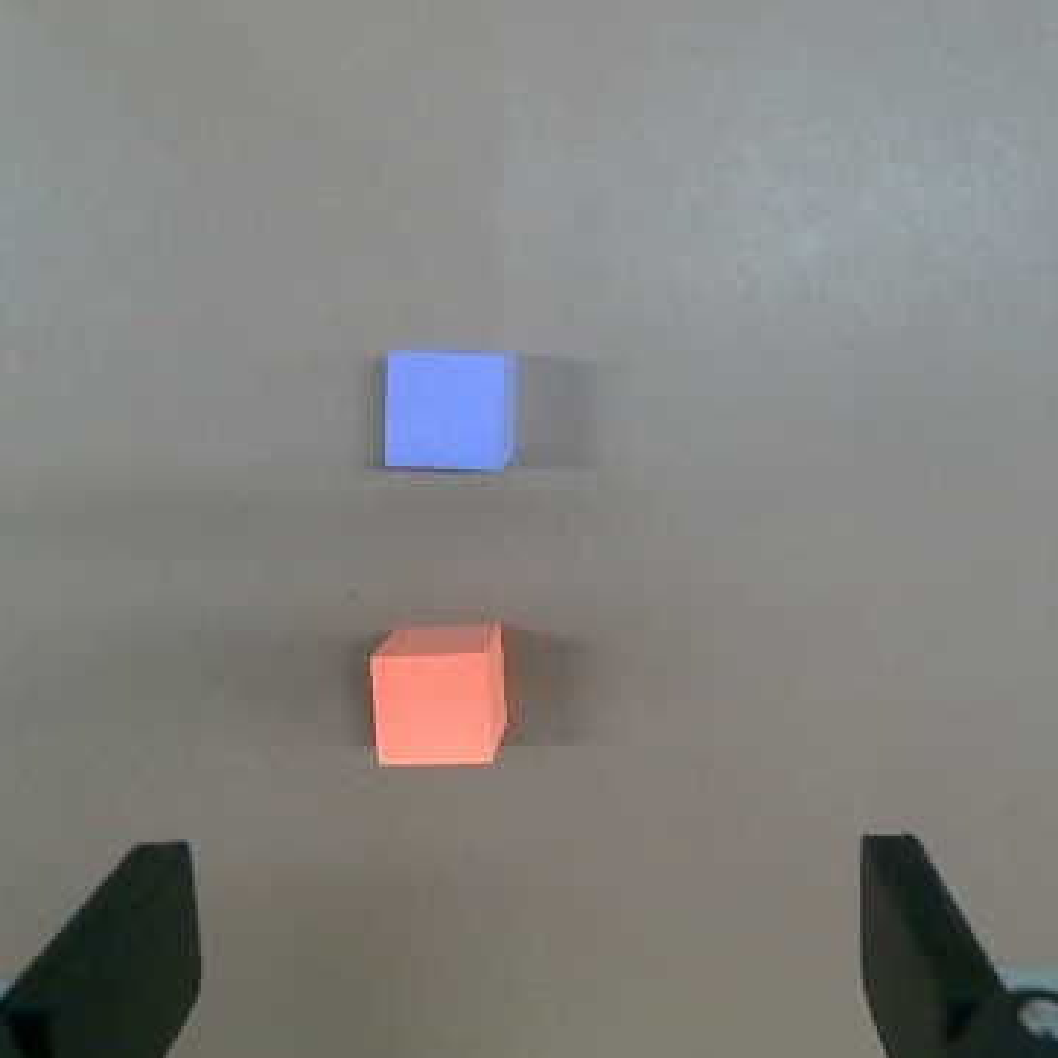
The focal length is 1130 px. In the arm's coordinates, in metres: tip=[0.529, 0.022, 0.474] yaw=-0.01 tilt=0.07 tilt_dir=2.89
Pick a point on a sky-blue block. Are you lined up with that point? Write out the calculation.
Sky-blue block: pixel (444, 397)
Spot straight below the gripper: (637, 468)
Error right in the picture: about -0.096 m
Error up in the picture: about 0.045 m
Picture right, in the arm's axes = (cos(yaw), sin(yaw)) = (cos(-0.01), sin(-0.01)) = (1.000, -0.010)
Picture up, in the arm's axes = (-sin(yaw), cos(yaw)) = (0.010, 1.000)
Move = error right * picture right + error up * picture up = -0.096 * (1.000, -0.010) + 0.045 * (0.010, 1.000) = (-0.096, 0.046) m
Goal = tip + move = (0.529, 0.022) + (-0.096, 0.046) = (0.433, 0.068) m
Length of the move = sqrt((-0.096)^2 + 0.046^2) = 0.106 m
Lined up (within 0.02 m)? 0.106 >= 0.02, so no
